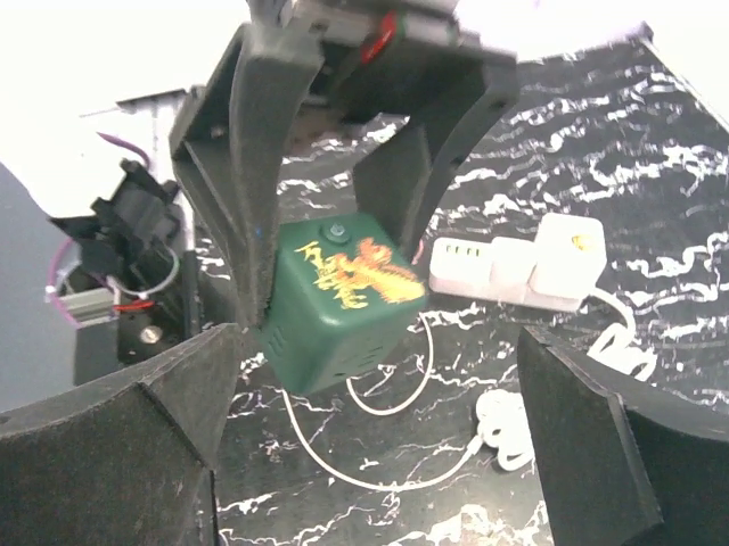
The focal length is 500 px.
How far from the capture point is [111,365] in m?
0.504

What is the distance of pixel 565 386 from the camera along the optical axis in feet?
0.335

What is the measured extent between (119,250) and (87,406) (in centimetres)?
41.9

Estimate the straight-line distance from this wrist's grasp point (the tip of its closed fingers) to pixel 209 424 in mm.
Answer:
52

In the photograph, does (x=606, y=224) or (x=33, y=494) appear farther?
(x=606, y=224)

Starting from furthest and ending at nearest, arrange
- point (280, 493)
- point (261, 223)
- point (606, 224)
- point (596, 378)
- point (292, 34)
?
point (606, 224) → point (280, 493) → point (261, 223) → point (292, 34) → point (596, 378)

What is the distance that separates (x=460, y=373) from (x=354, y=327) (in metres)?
0.308

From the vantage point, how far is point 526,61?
732mm

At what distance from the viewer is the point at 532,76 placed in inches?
28.06

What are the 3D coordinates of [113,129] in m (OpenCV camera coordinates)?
(-0.347, -0.200, 0.711)

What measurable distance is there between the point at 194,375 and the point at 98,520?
4.1 cm

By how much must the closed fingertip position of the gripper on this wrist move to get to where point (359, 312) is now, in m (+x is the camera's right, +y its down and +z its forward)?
(-0.005, -0.004, 0.041)

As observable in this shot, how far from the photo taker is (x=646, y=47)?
73.6 cm

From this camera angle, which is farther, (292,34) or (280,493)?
(280,493)

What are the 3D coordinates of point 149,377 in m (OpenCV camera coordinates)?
(-0.043, 0.021, 0.102)

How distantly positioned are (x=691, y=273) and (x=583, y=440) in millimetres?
523

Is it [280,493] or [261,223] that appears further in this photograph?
[280,493]

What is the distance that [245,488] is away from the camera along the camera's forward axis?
429mm

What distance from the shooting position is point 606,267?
52.2 centimetres

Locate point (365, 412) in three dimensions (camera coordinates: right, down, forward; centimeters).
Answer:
(0.1, 12.9, 45.6)

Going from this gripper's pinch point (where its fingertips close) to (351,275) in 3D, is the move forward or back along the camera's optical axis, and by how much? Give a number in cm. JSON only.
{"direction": "forward", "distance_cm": 5.1}

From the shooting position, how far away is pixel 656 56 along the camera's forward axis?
0.722 metres

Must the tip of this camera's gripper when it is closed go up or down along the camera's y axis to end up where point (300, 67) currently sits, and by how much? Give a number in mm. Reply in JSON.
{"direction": "up", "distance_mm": 77}

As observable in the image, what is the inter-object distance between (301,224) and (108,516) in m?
0.138

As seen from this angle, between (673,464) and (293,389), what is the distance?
174 mm

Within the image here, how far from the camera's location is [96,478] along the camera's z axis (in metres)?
0.082

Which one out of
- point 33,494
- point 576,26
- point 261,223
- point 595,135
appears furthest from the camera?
point 576,26
